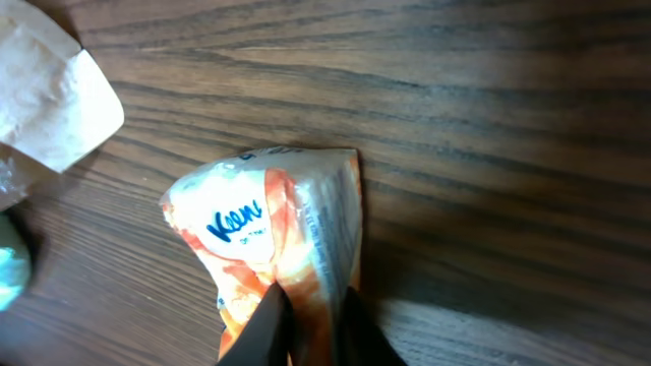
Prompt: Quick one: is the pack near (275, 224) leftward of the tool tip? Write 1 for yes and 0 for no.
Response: 1

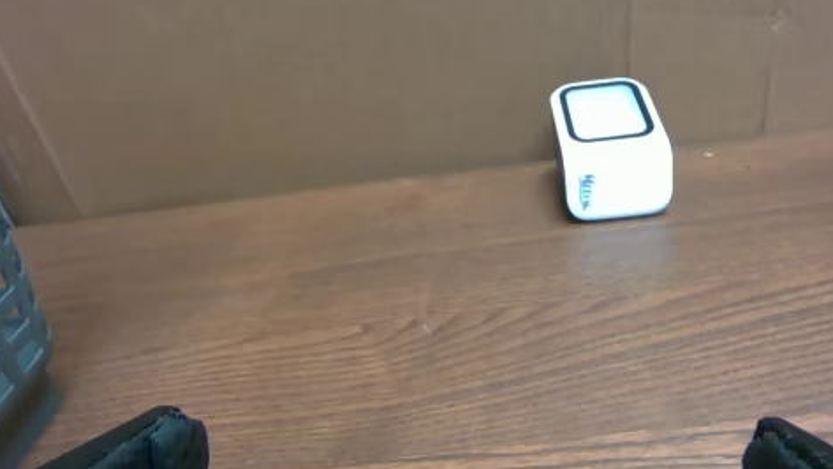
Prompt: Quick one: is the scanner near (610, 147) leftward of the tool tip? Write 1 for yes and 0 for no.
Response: 0

